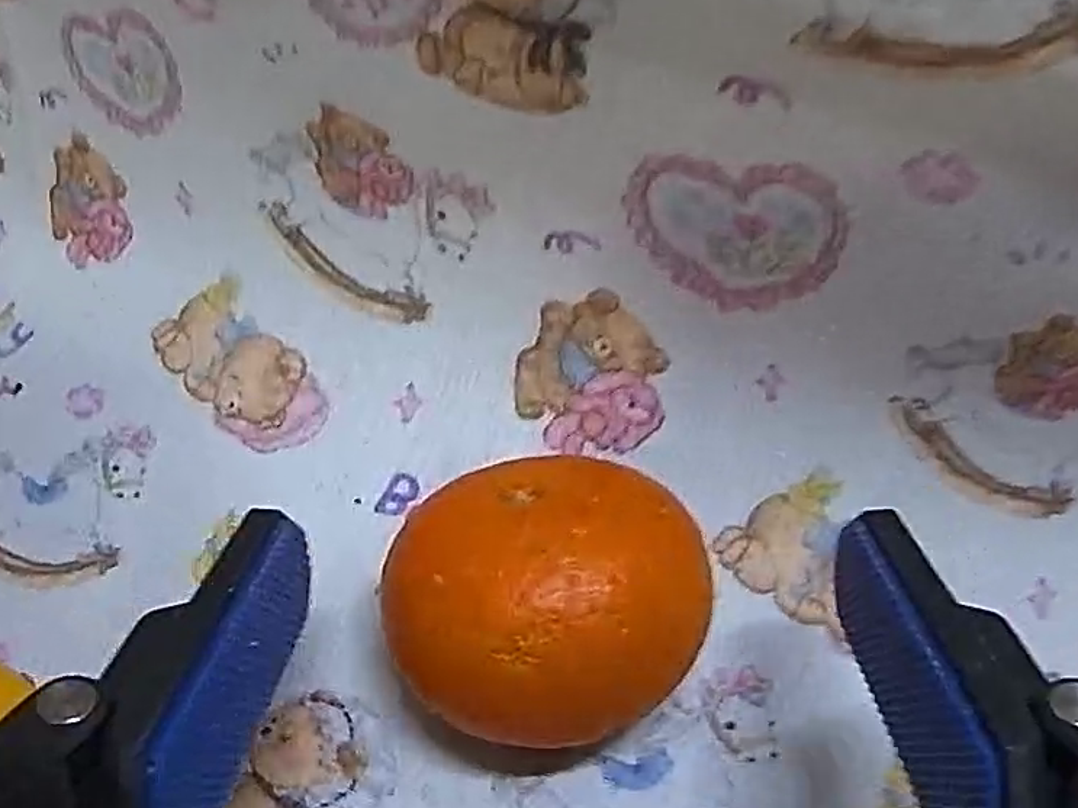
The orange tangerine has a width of 0.05 metres.
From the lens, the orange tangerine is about 0.11 metres away.
